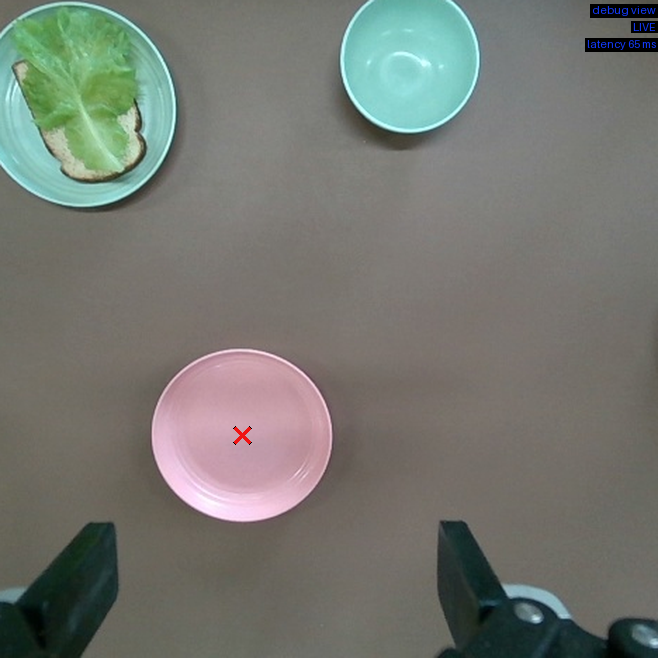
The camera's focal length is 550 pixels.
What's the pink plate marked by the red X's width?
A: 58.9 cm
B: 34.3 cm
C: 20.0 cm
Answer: C
